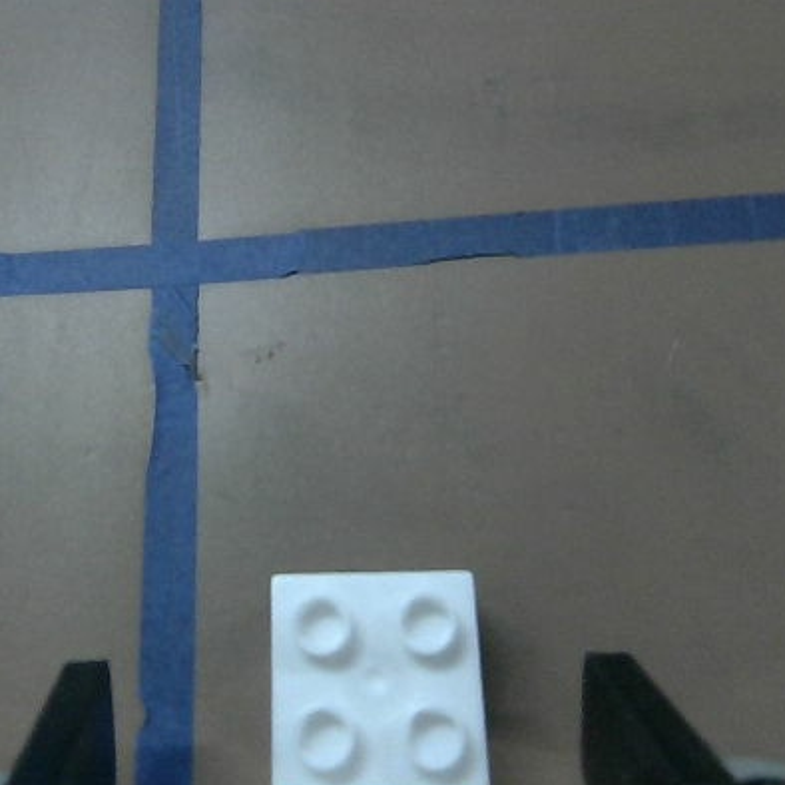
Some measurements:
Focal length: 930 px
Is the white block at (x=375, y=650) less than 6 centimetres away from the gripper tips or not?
yes

